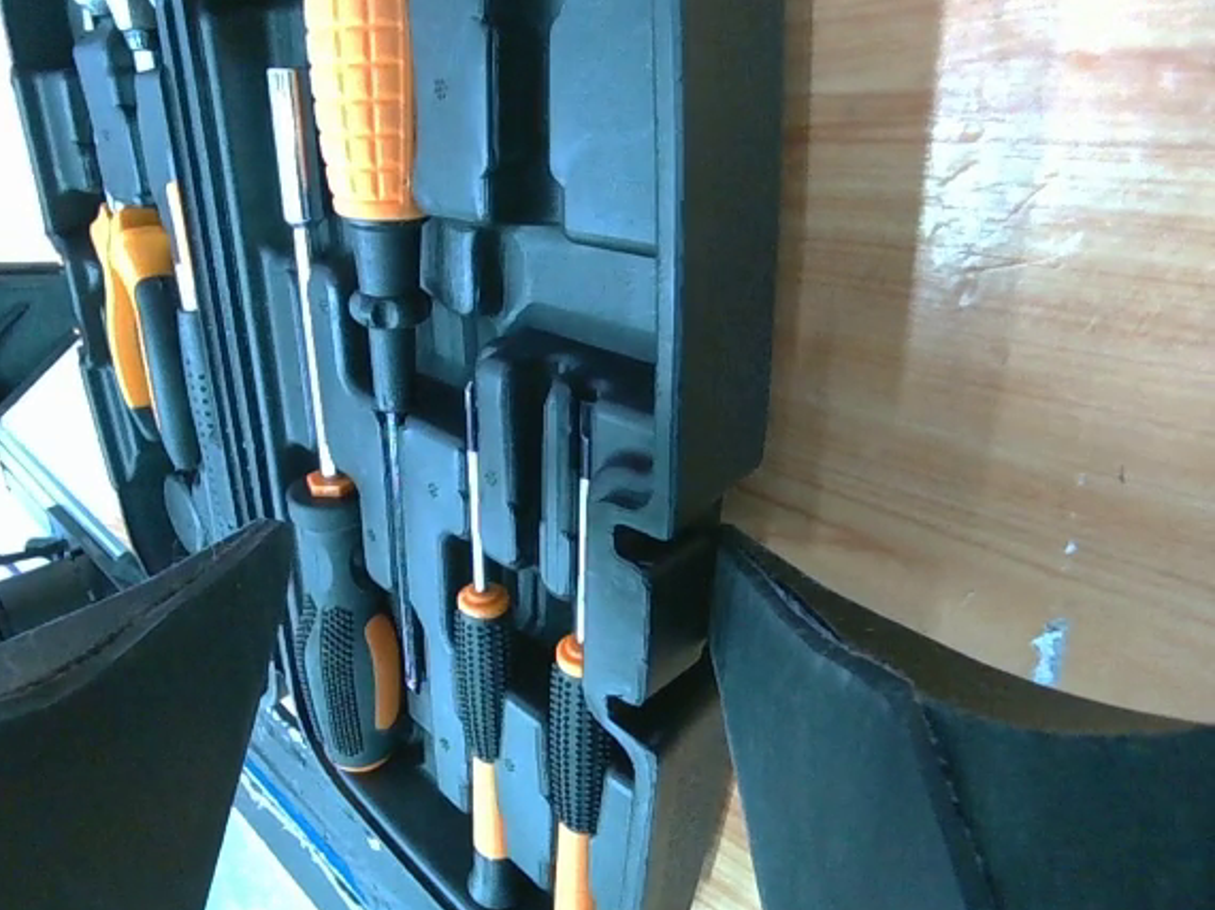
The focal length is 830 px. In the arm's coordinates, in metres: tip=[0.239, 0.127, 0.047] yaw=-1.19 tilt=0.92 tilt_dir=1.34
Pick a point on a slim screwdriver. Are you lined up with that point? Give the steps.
Slim screwdriver: at (346, 636)
Where the gripper would land if lowered straight down: (501, 537)
Error right in the image ~ -0.057 m
Error up in the image ~ -0.051 m
Image right, in the arm's axes = (cos(yaw), sin(yaw)) = (cos(-1.19), sin(-1.19)) = (0.372, -0.928)
Image up, in the arm's axes = (-sin(yaw), cos(yaw)) = (0.928, 0.372)
Move = error right * image right + error up * image up = -0.057 * (0.372, -0.928) + (-0.051) * (0.928, 0.372) = (-0.069, 0.034) m
Target = tip + move = (0.239, 0.127) + (-0.069, 0.034) = (0.170, 0.161) m
Length of the move = sqrt((-0.069)**2 + 0.034**2) = 0.077 m
Lined up (within 0.02 m)? 0.077 >= 0.02, so no
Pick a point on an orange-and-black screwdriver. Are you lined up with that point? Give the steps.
Orange-and-black screwdriver: at (482, 604)
Where the gripper would land if lowered straight down: (501, 537)
Error right in the image ~ -0.009 m
Error up in the image ~ -0.019 m
Image right, in the arm's axes = (cos(yaw), sin(yaw)) = (cos(-1.19), sin(-1.19)) = (0.372, -0.928)
Image up, in the arm's axes = (-sin(yaw), cos(yaw)) = (0.928, 0.372)
Move = error right * image right + error up * image up = -0.009 * (0.372, -0.928) + (-0.019) * (0.928, 0.372) = (-0.021, 0.001) m
Target = tip + move = (0.239, 0.127) + (-0.021, 0.001) = (0.218, 0.128) m
Length of the move = sqrt((-0.021)**2 + 0.001**2) = 0.021 m
Lined up (within 0.02 m)? 0.021 >= 0.02, so no
